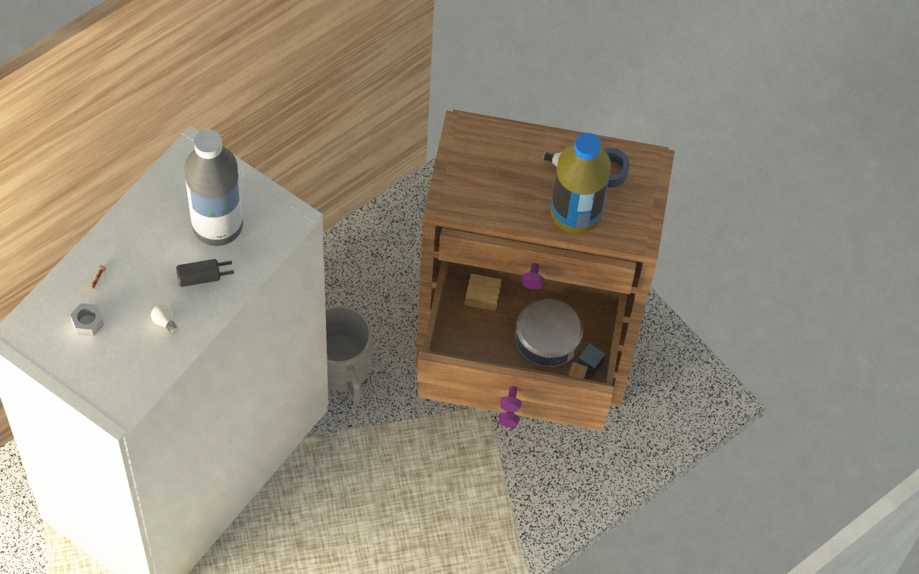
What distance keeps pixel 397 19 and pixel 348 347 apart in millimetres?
494

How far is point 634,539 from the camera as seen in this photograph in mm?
3822

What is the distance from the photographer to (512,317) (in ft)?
9.24

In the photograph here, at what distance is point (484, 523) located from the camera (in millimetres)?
2965

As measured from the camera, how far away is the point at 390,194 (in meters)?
3.20

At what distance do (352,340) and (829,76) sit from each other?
1.58m

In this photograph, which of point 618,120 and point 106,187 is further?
point 618,120

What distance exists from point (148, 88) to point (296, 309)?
41.0 centimetres

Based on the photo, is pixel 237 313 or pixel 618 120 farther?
pixel 618 120

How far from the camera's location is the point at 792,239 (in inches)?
162.23

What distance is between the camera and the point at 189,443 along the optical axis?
2624 millimetres

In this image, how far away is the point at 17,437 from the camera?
2.70m

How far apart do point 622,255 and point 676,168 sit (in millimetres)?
1521

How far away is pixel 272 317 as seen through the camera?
8.588 ft

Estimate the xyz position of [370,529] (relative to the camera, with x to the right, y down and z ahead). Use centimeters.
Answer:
(-12.1, 32.7, 295.5)

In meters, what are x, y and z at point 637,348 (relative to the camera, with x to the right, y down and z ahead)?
(0.251, 0.087, 3.100)

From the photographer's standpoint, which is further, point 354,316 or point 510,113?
point 510,113

